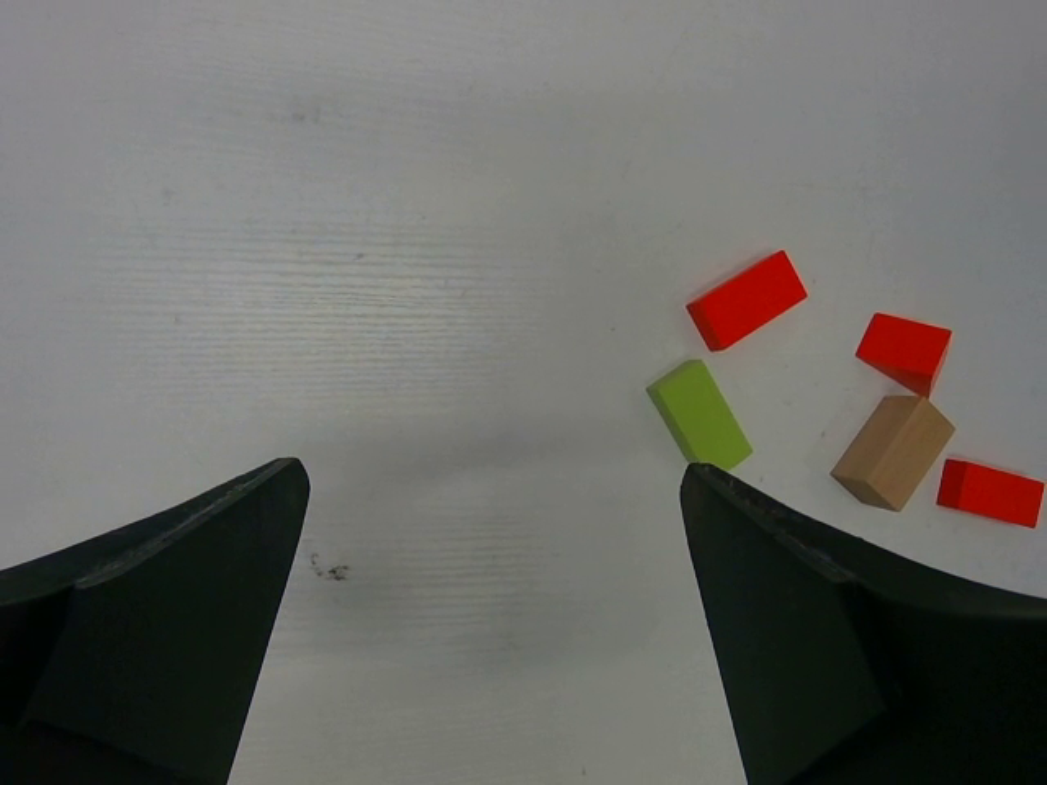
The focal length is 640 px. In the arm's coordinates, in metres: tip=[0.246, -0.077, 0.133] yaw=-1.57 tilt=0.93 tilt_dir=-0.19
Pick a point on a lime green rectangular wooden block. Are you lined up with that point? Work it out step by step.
Lime green rectangular wooden block: at (699, 412)
Where the gripper would land, going straight down: (436, 448)
Error right in the image ≈ 0.113 m
Error up in the image ≈ 0.015 m
Image right, in the arm's axes = (cos(yaw), sin(yaw)) = (cos(-1.57), sin(-1.57)) = (0.001, -1.000)
Image up, in the arm's axes = (-sin(yaw), cos(yaw)) = (1.000, 0.001)
Move = error right × image right + error up × image up = 0.113 × (0.001, -1.000) + 0.015 × (1.000, 0.001) = (0.015, -0.113) m
New position = tip + move = (0.246, -0.077) + (0.015, -0.113) = (0.261, -0.190) m
Length of the move = √(0.015² + (-0.113)²) = 0.114 m
Lined up (within 0.02 m)? 0.114 ≥ 0.02, so no
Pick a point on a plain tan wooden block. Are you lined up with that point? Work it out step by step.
Plain tan wooden block: at (892, 452)
Where the gripper would land, going straight down: (436, 448)
Error right in the image ≈ 0.205 m
Error up in the image ≈ -0.003 m
Image right, in the arm's axes = (cos(yaw), sin(yaw)) = (cos(-1.57), sin(-1.57)) = (0.001, -1.000)
Image up, in the arm's axes = (-sin(yaw), cos(yaw)) = (1.000, 0.001)
Move = error right × image right + error up × image up = 0.205 × (0.001, -1.000) + (-0.003) × (1.000, 0.001) = (-0.003, -0.205) m
New position = tip + move = (0.246, -0.077) + (-0.003, -0.205) = (0.243, -0.282) m
Length of the move = √((-0.003)² + (-0.205)²) = 0.205 m
Lined up (within 0.02 m)? 0.205 ≥ 0.02, so no
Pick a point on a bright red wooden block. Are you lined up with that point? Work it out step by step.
Bright red wooden block: at (746, 300)
Where the gripper would land, going straight down: (436, 448)
Error right in the image ≈ 0.136 m
Error up in the image ≈ 0.065 m
Image right, in the arm's axes = (cos(yaw), sin(yaw)) = (cos(-1.57), sin(-1.57)) = (0.001, -1.000)
Image up, in the arm's axes = (-sin(yaw), cos(yaw)) = (1.000, 0.001)
Move = error right × image right + error up × image up = 0.136 × (0.001, -1.000) + 0.065 × (1.000, 0.001) = (0.065, -0.136) m
New position = tip + move = (0.246, -0.077) + (0.065, -0.136) = (0.311, -0.213) m
Length of the move = √(0.065² + (-0.136)²) = 0.151 m
Lined up (within 0.02 m)? 0.151 ≥ 0.02, so no
